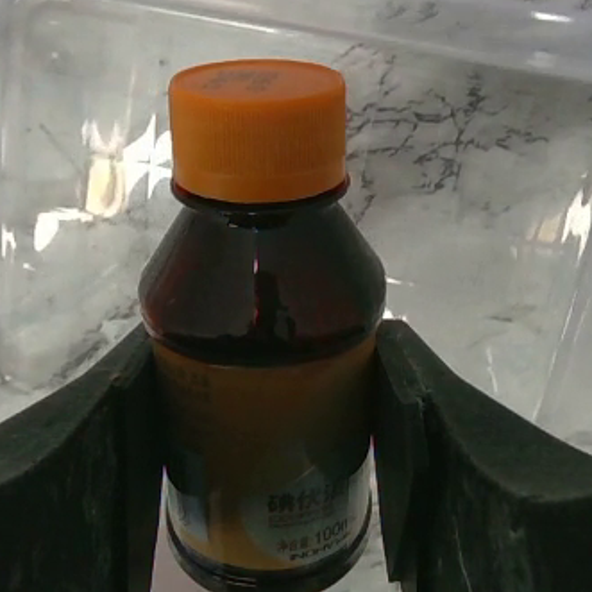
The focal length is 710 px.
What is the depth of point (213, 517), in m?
0.123
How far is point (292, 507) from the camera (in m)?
0.121
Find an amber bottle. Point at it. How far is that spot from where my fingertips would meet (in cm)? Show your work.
Where the fingertips would meet: pixel (273, 331), depth ≈ 14.9 cm
Amber bottle: pixel (263, 281), depth ≈ 10.9 cm
Ahead = object depth - fingertip depth = 10.9 - 14.9 = -4.0 cm
Right of the fingertips ≈ 0.0 cm
Down from the fingertips ≈ -1.3 cm
Total distance = √(ahead² + right² + down²) = √((-4.0)² + 0.0² + (-1.3)²) = 4.2 cm
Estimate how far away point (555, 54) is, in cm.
20.1
